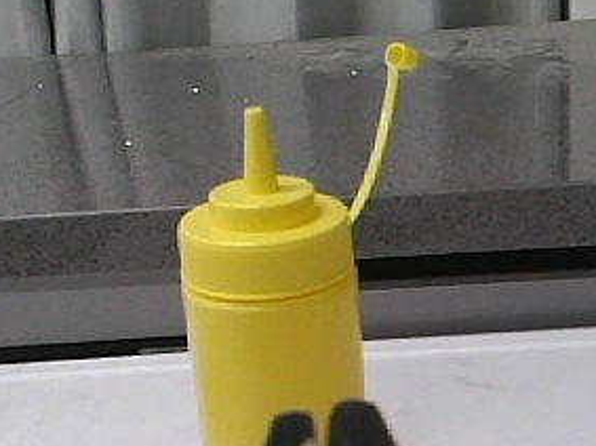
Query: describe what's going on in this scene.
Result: a yellow squeeze bottle with a pointed nozzle and a cap on a strap stands in front of the camera. behind it are a white surface, a dark grey speckled slab and some pale grey folds along the top. two dark gripper tips poke in at the bottom edge.
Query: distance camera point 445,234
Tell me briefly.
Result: Looks like 62.7 cm.
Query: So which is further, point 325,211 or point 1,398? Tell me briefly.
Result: Point 1,398, I'd say.
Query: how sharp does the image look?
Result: a bit soft and grainy
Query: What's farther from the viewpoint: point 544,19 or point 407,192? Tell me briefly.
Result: Point 544,19, it's more distant.
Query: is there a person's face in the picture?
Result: no, there's no face in view.
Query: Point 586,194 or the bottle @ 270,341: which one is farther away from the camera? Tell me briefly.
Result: Point 586,194 is the farther one.
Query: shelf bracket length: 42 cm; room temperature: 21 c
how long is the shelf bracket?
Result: the shelf bracket is 42 cm long.
